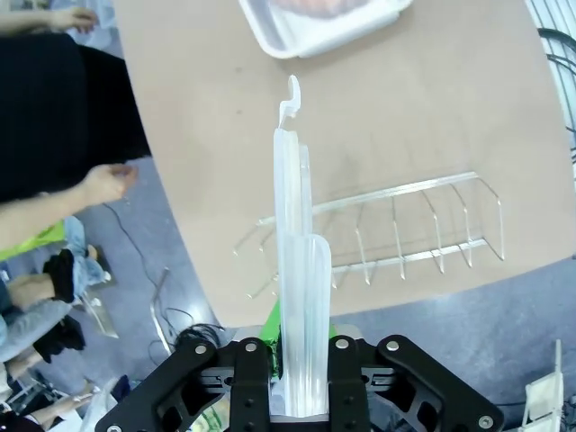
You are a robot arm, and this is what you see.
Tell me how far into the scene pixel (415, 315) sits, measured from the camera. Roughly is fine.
~54 inches

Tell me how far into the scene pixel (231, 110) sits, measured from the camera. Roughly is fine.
~17 inches

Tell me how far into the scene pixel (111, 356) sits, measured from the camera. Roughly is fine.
~92 inches

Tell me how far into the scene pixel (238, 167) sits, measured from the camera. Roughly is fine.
~18 inches

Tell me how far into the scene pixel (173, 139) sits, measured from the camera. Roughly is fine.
~19 inches

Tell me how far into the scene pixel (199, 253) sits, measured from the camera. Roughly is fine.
~21 inches

